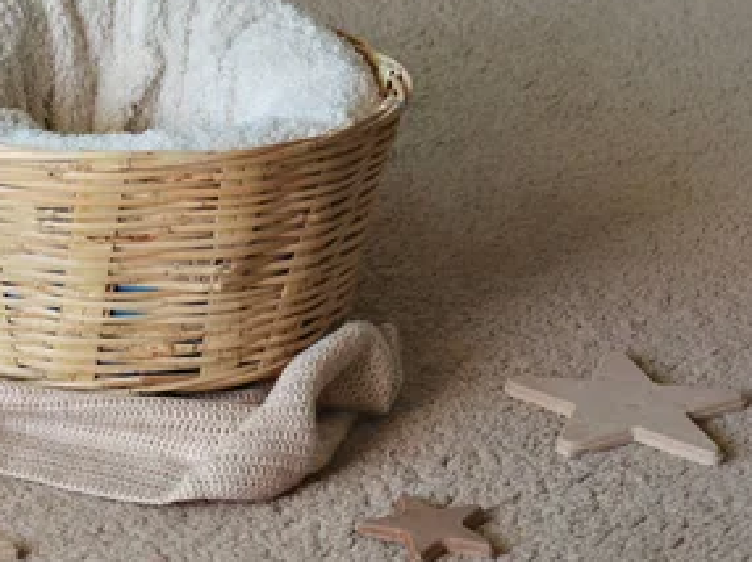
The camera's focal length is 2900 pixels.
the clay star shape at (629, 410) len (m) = 0.15
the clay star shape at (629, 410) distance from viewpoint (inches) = 74
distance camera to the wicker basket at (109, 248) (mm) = 1790
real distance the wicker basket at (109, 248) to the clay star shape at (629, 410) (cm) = 36
